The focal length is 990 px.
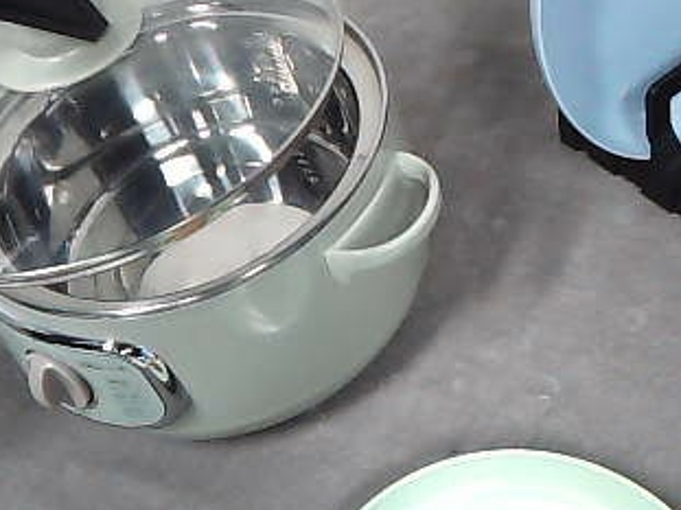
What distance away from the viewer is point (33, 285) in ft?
1.551

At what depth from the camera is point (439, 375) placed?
0.553 metres

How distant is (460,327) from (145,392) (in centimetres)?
18.9

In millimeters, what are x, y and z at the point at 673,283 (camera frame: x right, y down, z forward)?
(188, 16, 558)

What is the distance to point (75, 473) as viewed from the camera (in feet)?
1.854

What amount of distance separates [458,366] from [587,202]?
140mm

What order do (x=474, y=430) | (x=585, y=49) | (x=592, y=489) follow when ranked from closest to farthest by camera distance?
(x=592, y=489)
(x=474, y=430)
(x=585, y=49)

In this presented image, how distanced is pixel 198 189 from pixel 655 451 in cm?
30.3

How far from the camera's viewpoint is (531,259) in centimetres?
59.1

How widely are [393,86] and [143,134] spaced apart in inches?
8.01

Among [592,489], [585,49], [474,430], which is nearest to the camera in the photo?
[592,489]

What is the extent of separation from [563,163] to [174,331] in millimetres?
296

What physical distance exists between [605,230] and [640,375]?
0.104 metres

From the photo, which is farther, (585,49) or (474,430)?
(585,49)

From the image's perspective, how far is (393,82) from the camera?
0.722 meters

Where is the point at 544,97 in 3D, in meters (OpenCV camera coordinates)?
(0.138, -0.107, 0.677)

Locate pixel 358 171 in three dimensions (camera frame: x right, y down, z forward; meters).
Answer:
(0.009, -0.040, 0.482)

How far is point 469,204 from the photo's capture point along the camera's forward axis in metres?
0.629

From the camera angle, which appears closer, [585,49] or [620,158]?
[585,49]

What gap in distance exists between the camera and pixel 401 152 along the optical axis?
50.7 cm

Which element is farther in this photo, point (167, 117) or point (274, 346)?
point (167, 117)

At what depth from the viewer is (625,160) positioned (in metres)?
0.603

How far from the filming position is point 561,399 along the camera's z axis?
526 mm
